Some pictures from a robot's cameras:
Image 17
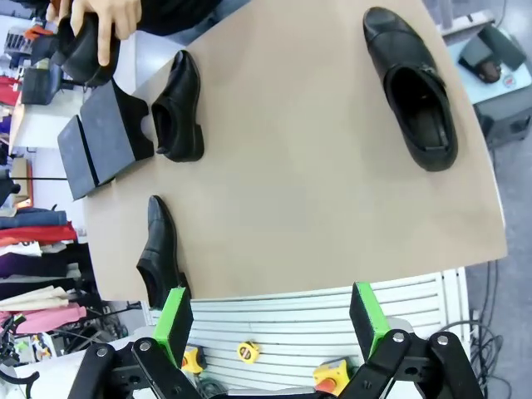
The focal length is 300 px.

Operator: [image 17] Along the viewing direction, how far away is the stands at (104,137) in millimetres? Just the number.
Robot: 729
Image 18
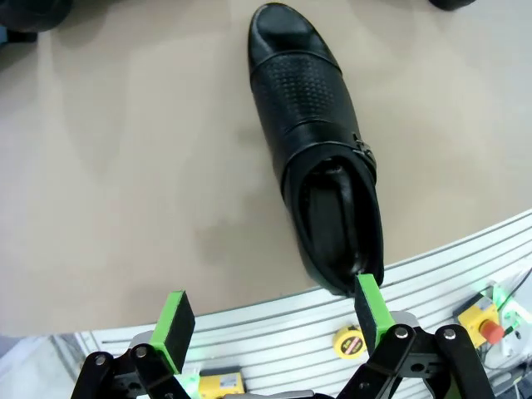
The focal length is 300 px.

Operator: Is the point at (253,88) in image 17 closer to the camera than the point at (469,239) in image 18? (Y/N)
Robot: N
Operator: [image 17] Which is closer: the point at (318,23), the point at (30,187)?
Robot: point at (318,23)
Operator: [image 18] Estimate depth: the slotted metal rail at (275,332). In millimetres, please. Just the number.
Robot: 475
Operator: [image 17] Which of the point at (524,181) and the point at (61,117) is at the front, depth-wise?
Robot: point at (524,181)
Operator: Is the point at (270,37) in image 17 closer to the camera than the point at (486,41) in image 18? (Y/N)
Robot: N
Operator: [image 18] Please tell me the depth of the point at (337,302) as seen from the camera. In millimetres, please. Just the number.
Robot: 469
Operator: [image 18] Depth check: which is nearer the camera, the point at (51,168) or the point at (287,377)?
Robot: point at (51,168)
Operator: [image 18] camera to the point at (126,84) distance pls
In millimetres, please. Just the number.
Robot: 275
